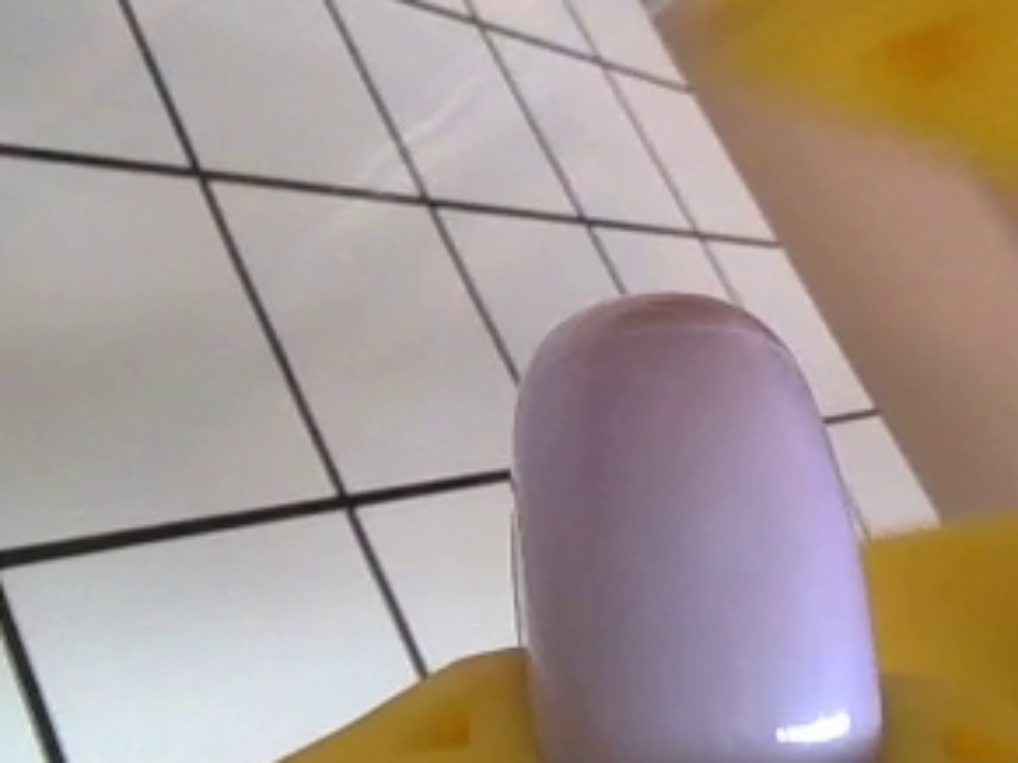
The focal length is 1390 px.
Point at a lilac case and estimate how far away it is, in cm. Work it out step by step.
Pixel: (697, 659)
Opposite edges: (534, 699), (875, 660)
Apparent size = sqrt((875 - 534)^2 + (699 - 660)^2) = 343 px
Real size: about 1.9 cm
Distance from the camera = focal length * real size / apparent size = 1390 * 1.9 / 343 = 7.7 cm
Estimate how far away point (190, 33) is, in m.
0.411
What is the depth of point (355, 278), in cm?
40.5
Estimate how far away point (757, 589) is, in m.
0.075
